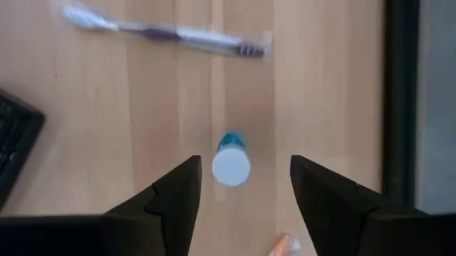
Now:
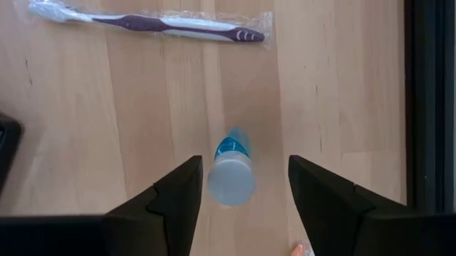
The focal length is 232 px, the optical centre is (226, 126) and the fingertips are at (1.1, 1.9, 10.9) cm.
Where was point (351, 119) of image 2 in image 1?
[335, 126]
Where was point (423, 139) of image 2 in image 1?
[396, 145]
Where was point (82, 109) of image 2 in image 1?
[99, 104]
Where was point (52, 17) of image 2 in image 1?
[82, 24]
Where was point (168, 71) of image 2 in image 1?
[179, 77]
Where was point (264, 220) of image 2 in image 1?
[256, 211]
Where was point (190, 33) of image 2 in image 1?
[200, 46]
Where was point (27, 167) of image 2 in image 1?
[43, 157]
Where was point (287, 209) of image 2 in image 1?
[276, 202]
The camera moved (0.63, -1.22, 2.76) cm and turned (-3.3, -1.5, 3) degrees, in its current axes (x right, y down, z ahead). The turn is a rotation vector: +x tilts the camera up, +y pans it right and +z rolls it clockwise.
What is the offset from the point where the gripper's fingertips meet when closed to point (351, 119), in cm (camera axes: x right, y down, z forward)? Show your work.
Same point in image 1: (335, 126)
Lens distortion: small
Corrected for the turn = (335, 126) rotated by (3.3, 1.5, -3) degrees = (342, 107)
Shift in y = 107 - 119 = -12 px
Pixels from centre = 107 - 126 = -19 px
Depth = (focal length * move down - pixels from centre * move ahead) / shift = (232 * (-1.22) - (-19) * 2.76) / (-12) = (-283.04 - (-52.44)) / (-12) = -230.6 / (-12) = 19.2 cm
Right of the camera = (x - centre x) * depth / focal length = (351 - 226) * 19.2 / 232 = 10.3 cm
Down from the camera = (y - centre y) * depth / focal length = (119 - 126) * 19.2 / 232 = -0.6 cm
Offset = (right, down, depth) - fingertips = (10.3, -0.6, 19.2) - (1.1, 1.9, 10.9) = (9.2, -2.5, 8.3) cm
Between the fingers? no
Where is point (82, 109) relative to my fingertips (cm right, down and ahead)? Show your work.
Same point in image 1: (99, 104)
Lens distortion: small
Corrected for the turn = (99, 104) rotated by (3.3, 1.5, -3) degrees = (105, 97)
Shift in x = 105 - 82 = 23 px
Pixels from centre = 105 - 226 = -121 px
Depth = (focal length * move right - pixels from centre * move ahead) / shift = (232 * 0.63 - (-121) * 2.76) / 23 = (146.16 - (-333.96)) / 23 = 480.12 / 23 = 20.9 cm
Right of the camera ~ -13.2 cm
Down from the camera ~ -1.6 cm
Offset = (right, down, depth) - fingertips = (-13.2, -1.6, 20.9) - (1.1, 1.9, 10.9) = (-14.3, -3.5, 10.0) cm
Between the fingers? no
